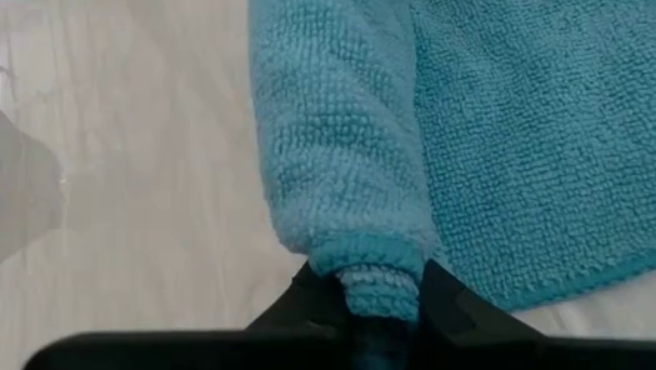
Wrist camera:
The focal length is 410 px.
does the surface at (600, 179) sit closer to the lens than the towel at pixel (342, 138) does -> no
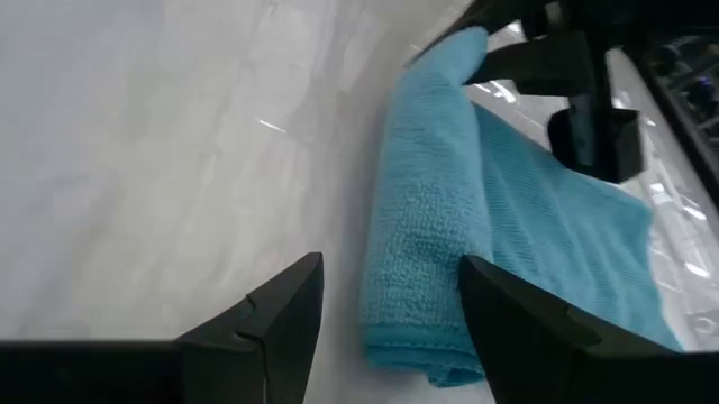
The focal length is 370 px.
does the surface at (554, 226) sit closer to the lens than the thick roll at pixel (425, 242) does -> no
